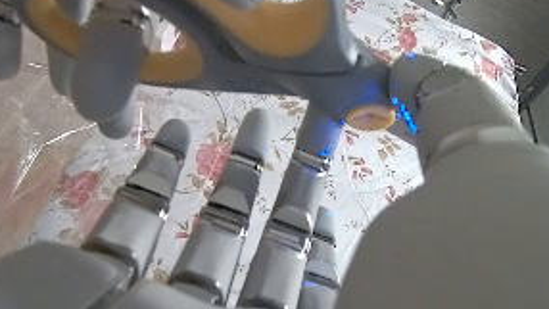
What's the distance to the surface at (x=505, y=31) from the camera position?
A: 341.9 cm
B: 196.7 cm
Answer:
B
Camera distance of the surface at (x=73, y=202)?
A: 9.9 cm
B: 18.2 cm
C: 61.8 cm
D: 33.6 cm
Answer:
C
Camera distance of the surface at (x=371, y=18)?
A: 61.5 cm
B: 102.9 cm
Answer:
B
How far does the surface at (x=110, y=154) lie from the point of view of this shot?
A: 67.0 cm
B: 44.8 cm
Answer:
A
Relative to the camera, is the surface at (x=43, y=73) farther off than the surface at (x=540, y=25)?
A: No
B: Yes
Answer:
A
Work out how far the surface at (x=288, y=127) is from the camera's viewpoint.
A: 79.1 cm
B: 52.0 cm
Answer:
A
